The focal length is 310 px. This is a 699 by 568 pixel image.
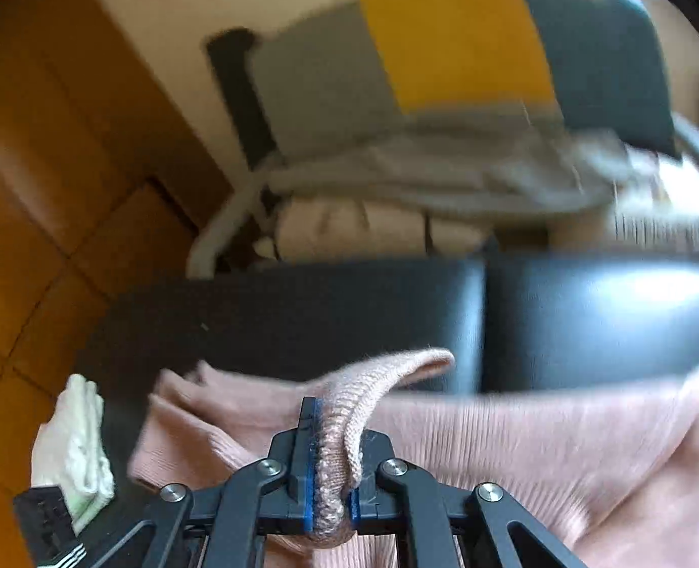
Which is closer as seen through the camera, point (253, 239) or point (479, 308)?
point (479, 308)

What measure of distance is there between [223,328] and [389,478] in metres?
0.313

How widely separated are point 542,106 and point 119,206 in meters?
1.253

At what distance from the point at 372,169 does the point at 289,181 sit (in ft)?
0.738

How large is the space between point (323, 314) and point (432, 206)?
1.005ft

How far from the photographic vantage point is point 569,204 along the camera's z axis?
1.186 feet

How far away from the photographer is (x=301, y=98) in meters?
0.726

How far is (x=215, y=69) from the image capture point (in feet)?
2.590

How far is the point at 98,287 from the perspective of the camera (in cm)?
77.7

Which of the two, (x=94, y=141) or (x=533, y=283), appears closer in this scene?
(x=533, y=283)

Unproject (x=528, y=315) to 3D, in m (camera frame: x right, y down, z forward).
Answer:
(0.146, 0.021, 0.219)

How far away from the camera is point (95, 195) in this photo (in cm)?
74.9

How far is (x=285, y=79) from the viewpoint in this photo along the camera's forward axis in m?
0.707

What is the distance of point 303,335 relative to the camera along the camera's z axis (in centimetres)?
28.3

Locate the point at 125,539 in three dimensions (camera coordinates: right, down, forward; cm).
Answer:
(-4.8, 5.4, 3.5)

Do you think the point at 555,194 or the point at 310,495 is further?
the point at 555,194

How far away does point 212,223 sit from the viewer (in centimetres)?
71.4

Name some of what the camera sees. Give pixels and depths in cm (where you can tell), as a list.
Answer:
- black sofa (328, 313): 29.0 cm
- pink sweater (556, 455)
